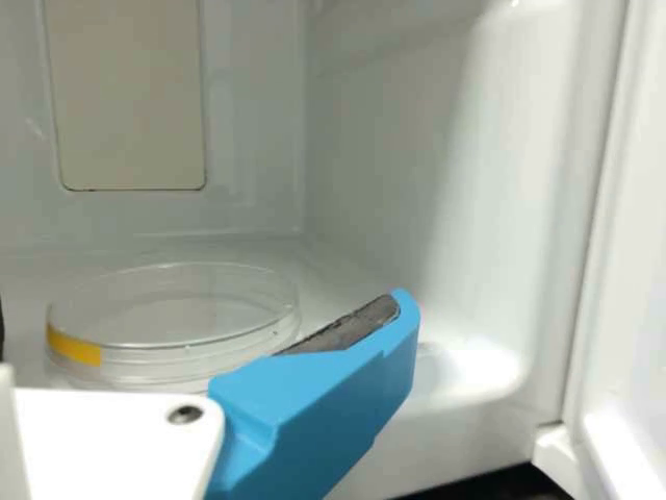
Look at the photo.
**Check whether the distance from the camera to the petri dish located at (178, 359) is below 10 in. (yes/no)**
yes

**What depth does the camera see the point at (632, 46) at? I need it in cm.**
12.0 cm

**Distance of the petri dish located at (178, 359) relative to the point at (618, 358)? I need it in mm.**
124 mm

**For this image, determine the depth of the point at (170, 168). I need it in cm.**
35.2 cm

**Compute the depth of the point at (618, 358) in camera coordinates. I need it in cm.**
12.9 cm

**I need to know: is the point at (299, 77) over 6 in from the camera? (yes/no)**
yes

